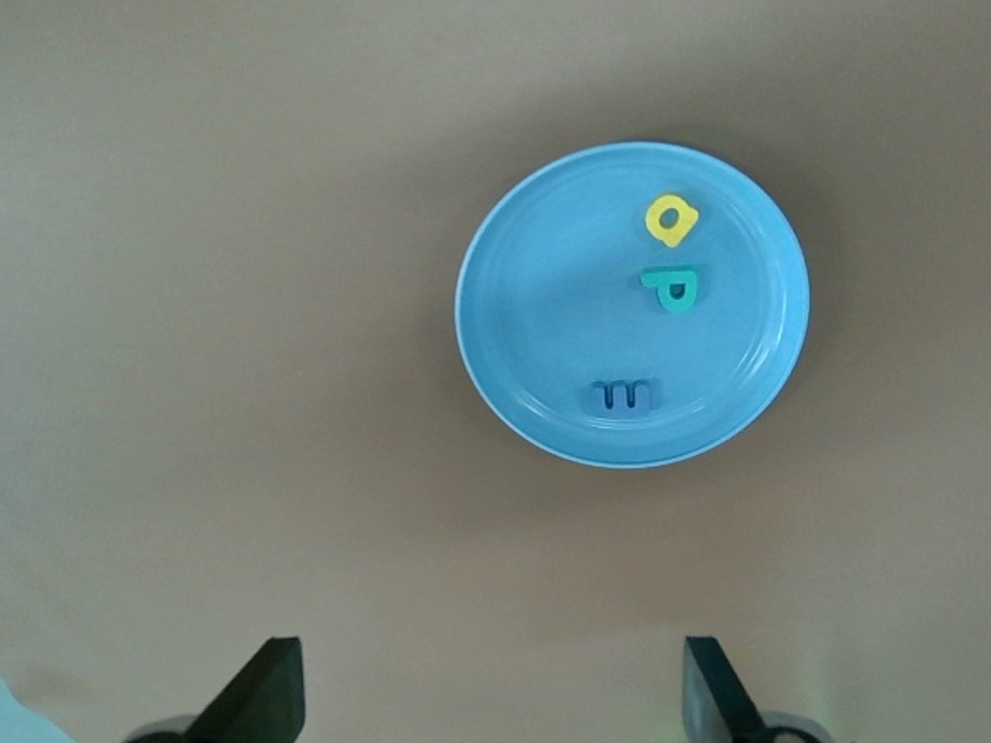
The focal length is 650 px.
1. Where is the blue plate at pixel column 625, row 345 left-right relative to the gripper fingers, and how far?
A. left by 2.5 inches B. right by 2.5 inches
B. right by 2.5 inches
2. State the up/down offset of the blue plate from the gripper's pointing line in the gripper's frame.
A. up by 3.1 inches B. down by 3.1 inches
A. up by 3.1 inches
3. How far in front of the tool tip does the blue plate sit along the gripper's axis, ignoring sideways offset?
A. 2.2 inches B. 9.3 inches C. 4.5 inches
B. 9.3 inches
